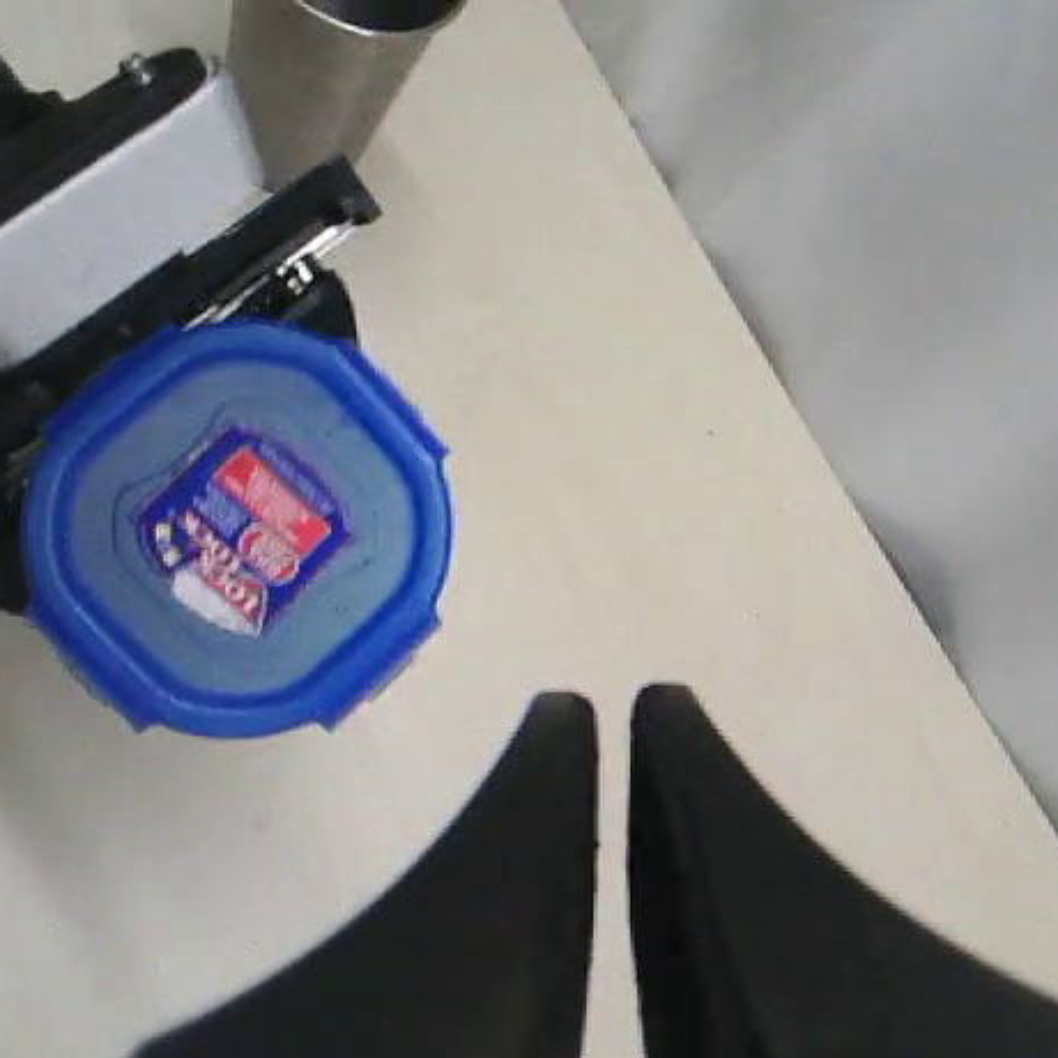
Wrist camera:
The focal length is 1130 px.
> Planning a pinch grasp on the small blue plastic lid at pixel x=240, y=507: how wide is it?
7.8 centimeters
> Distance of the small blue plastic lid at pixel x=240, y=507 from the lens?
21.9 centimeters
